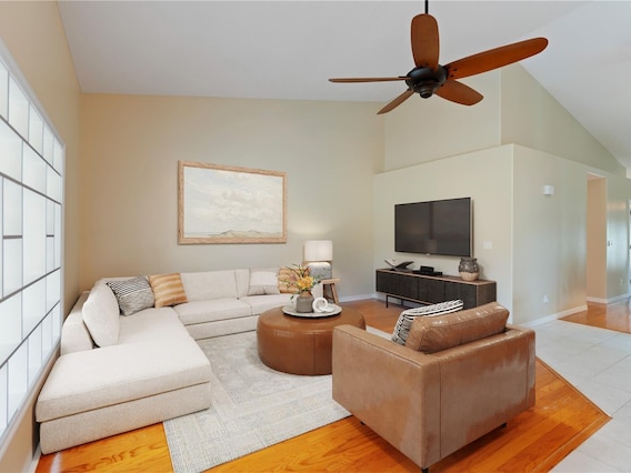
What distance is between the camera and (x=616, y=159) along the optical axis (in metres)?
6.89

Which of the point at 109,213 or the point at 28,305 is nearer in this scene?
the point at 28,305

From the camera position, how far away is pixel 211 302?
4.27 metres

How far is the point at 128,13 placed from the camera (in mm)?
2848

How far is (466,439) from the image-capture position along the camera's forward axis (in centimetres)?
183

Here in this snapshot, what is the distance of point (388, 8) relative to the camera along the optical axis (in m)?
3.37

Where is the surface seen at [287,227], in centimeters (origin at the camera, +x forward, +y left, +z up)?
(555, 47, 16)

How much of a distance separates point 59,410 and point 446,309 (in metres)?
2.39

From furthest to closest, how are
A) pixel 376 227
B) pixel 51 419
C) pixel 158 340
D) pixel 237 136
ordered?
pixel 376 227, pixel 237 136, pixel 158 340, pixel 51 419

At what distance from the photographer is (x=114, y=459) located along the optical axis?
1895mm

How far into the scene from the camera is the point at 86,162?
416cm

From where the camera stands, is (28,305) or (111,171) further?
(111,171)

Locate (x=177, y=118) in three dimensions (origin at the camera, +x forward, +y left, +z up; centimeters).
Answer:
(467, 194, 166)

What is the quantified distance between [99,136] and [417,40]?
4.01 m

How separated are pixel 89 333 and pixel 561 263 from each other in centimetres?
597

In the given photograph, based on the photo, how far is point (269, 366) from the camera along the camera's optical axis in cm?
309

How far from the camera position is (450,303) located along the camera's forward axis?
87.6 inches

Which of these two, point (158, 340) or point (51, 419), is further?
point (158, 340)

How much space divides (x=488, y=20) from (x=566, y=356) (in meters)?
3.73

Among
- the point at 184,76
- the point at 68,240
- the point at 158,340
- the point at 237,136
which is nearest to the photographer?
the point at 158,340

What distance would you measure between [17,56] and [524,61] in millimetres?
5644

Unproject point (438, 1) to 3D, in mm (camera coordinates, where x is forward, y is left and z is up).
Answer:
(3303, -1216, 2328)

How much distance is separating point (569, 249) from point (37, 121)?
652 cm
